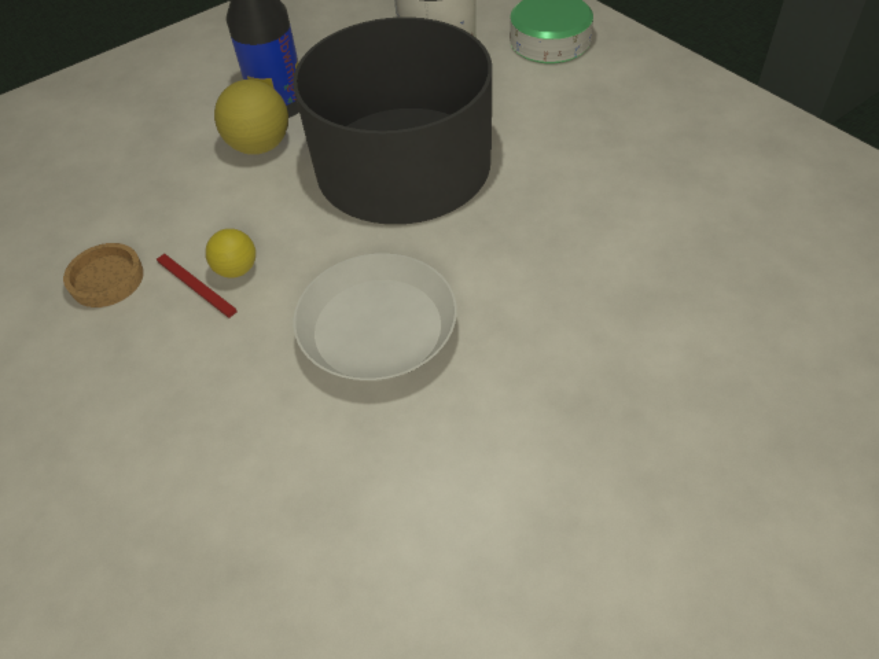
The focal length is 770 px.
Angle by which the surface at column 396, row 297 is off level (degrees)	0
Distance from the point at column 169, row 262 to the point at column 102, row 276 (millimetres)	56
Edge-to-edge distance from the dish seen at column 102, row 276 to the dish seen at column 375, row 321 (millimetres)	146
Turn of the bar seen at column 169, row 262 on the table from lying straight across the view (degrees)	42
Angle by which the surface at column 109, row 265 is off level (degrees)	0
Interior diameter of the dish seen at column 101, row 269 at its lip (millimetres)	51
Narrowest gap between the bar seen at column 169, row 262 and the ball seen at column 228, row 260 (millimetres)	13
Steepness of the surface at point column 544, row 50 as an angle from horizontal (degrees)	90
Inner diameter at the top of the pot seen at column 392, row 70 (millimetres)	158
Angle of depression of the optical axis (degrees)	52
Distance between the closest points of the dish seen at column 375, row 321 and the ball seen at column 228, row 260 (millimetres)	58
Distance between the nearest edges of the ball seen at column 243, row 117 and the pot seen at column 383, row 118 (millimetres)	27
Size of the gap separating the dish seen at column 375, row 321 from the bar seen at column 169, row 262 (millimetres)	56
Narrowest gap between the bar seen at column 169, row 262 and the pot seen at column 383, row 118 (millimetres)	132
